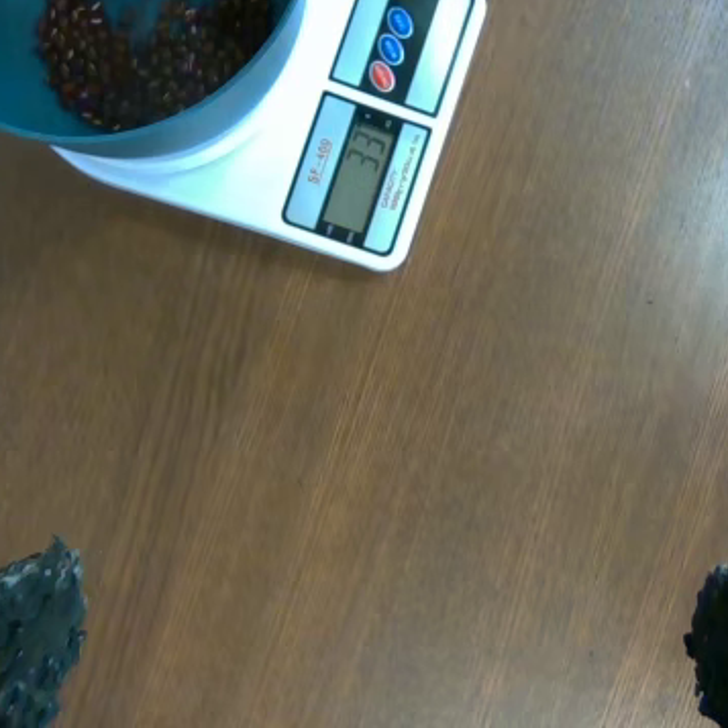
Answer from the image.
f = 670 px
(1) How far must the end effector travel sideways and vertically to aim directly at the scale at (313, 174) in millimeters? Count right and down as positive.
Solution: -42, -13
(2) How much does the wrist need to advance for the fingertips to be even with the scale in millimeters?
Solution: 256
